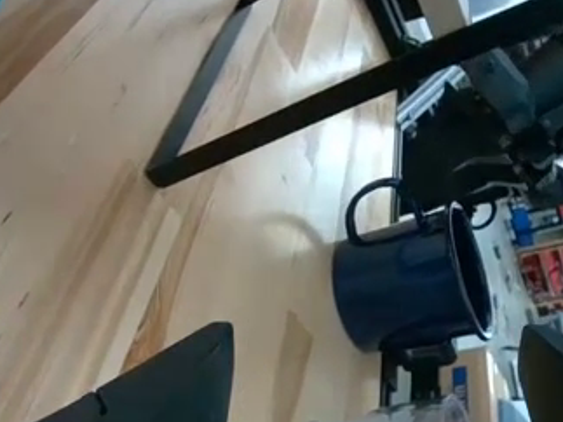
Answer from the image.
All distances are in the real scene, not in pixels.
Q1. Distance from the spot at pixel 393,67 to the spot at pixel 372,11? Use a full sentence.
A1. The spot at pixel 372,11 and the spot at pixel 393,67 sit about 57.2 centimeters from each other.

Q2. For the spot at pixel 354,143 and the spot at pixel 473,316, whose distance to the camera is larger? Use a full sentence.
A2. Between the spot at pixel 473,316 and the spot at pixel 354,143, the one that lies farther from the camera is the spot at pixel 354,143.

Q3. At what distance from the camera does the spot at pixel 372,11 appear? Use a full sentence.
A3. The distance from the camera to the spot at pixel 372,11 is 72.7 centimeters.

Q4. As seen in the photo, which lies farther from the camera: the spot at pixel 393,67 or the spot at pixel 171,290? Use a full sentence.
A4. Of the spot at pixel 393,67 and the spot at pixel 171,290, the one with the larger depth is the spot at pixel 171,290.

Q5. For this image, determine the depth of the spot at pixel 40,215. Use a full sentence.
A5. Seen from the camera, the spot at pixel 40,215 lies at a depth of 20.9 centimeters.

